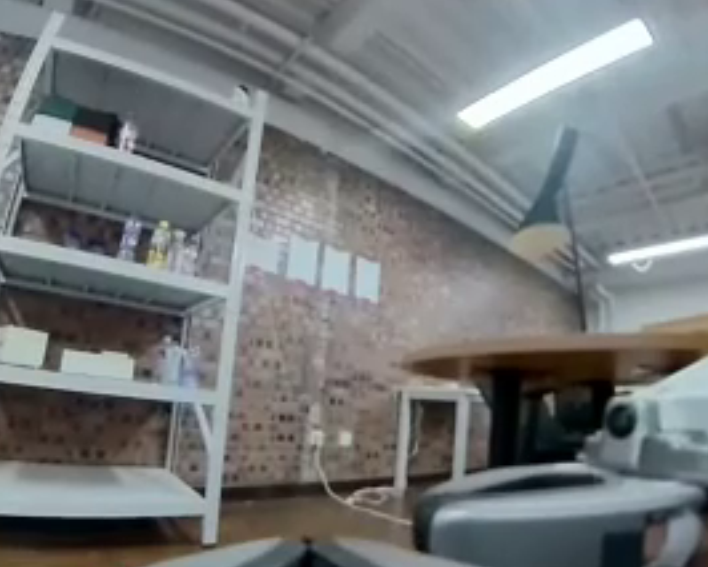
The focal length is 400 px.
* **estimated depth of the point at x=605, y=283:** 16.9 ft
* **the point at x=150, y=22 distance from viewpoint:** 6.9 ft
* **distance from camera to the point at x=408, y=129:** 10.3 ft
* **additional distance the point at x=531, y=174 beyond the point at x=46, y=555:** 10.1 ft
* **the point at x=179, y=115 distance to camera:** 5.7 ft
* **camera-to-point at x=118, y=331 distance:** 5.6 ft
